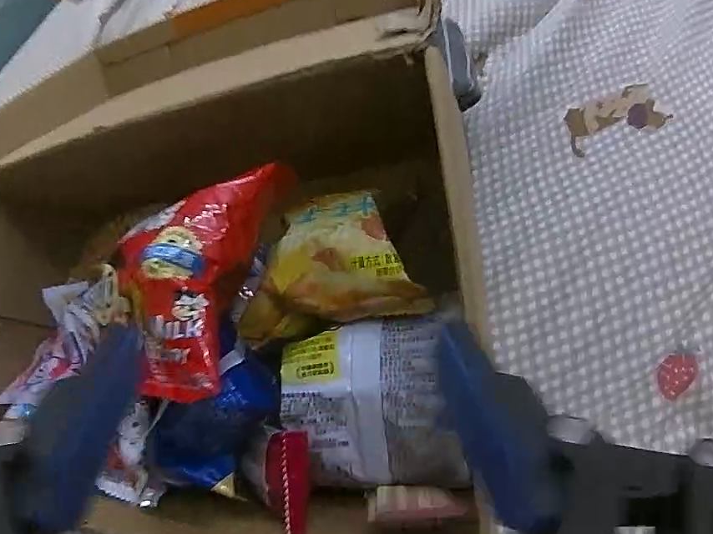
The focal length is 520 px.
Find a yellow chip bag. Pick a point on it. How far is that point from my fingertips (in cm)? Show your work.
Where the fingertips would meet: at (292, 339), depth ≈ 12.9 cm
Yellow chip bag: at (333, 269), depth ≈ 20.3 cm
Ahead = object depth - fingertip depth = 20.3 - 12.9 = 7.4 cm
Right of the fingertips ≈ 1.7 cm
Down from the fingertips ≈ -0.8 cm
Straight-line distance = √(ahead² + right² + down²) = √(7.4² + 1.7² + (-0.8)²) = 7.6 cm
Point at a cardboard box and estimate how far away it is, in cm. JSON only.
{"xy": [315, 69], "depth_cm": 19.2}
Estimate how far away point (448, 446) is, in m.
0.181
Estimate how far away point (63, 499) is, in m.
0.066
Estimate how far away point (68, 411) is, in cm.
8.2
